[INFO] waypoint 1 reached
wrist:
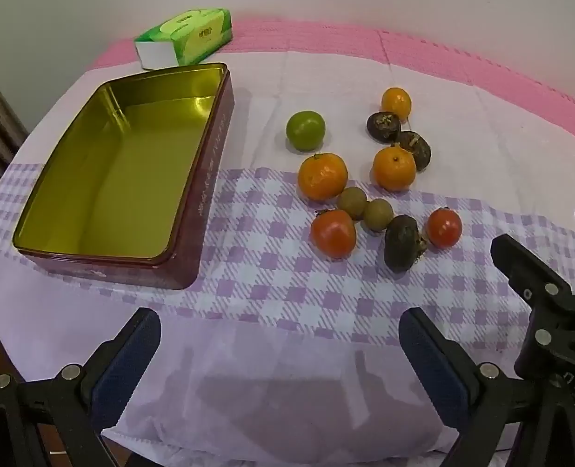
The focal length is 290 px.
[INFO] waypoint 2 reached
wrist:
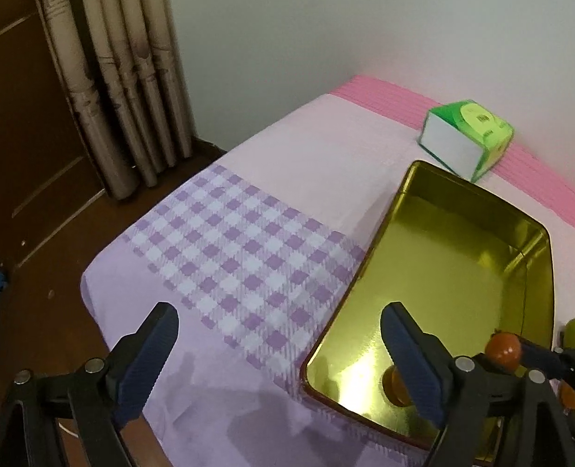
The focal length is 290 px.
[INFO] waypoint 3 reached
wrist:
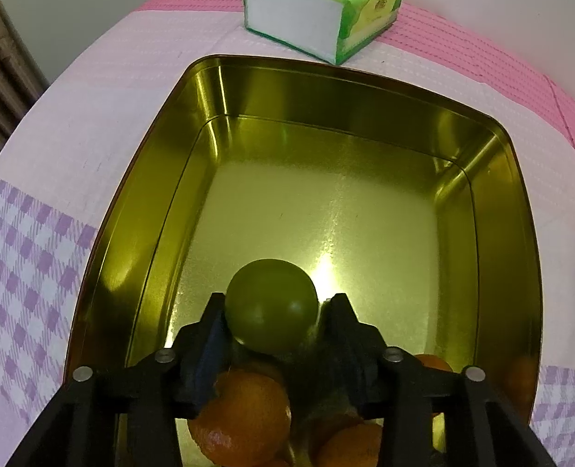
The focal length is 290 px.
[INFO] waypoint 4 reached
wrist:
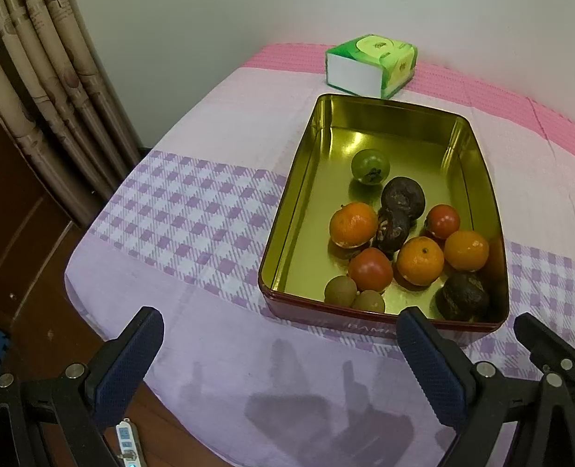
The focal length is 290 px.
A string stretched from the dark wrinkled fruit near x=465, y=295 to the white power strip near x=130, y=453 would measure 83.7 cm.
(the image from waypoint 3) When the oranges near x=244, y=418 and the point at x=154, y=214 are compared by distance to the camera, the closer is the oranges near x=244, y=418.
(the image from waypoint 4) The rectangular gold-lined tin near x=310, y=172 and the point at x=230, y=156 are 9.9 cm apart.
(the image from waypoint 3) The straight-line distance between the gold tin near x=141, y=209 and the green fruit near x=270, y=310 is 6.8 cm.
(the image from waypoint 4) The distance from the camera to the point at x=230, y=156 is 32.1 cm.
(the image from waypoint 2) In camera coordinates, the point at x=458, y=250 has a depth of 25.2 cm.
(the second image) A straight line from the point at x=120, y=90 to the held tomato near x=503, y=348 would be 102.9 cm long.
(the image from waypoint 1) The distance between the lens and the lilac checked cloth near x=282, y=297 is 19.6 cm.
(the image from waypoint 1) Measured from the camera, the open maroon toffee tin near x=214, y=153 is 24.1 cm away.
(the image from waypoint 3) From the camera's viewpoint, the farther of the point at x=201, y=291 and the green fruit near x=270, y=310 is the point at x=201, y=291.
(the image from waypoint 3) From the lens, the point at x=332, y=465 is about 8.3 cm away.
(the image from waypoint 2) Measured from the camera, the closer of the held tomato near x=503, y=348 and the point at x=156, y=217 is the held tomato near x=503, y=348.
